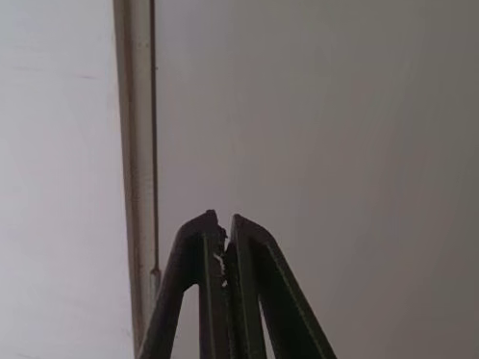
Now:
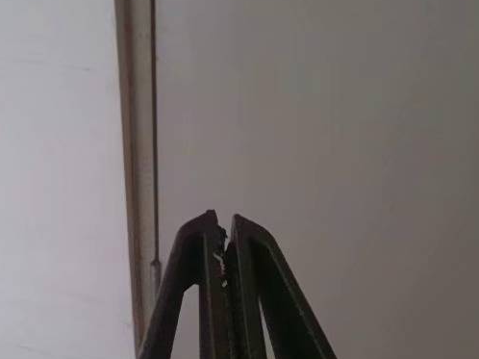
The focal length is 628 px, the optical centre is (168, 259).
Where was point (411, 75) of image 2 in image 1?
[414, 83]
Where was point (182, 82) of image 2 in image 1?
[181, 89]
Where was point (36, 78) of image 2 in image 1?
[33, 86]
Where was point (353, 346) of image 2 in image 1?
[355, 355]
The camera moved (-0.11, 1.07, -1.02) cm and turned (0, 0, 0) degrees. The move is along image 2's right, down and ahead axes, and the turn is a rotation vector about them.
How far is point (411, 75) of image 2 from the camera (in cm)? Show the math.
Same point in image 1: (414, 83)
Lens distortion: small
With the camera's turn undone = (414, 83) rotated by (0, 0, 0) degrees = (414, 83)
Parallax in y = 83 - 75 = 8 px, too small to triangulate
Estimated depth ≈ 63.1 cm
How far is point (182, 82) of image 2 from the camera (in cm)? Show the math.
Same point in image 1: (181, 89)
Lens distortion: small
With the camera's turn undone = (181, 89) rotated by (0, 0, 0) degrees = (181, 89)
Parallax in y = 89 - 82 = 7 px, too small to triangulate
Estimated depth ≈ 69.9 cm
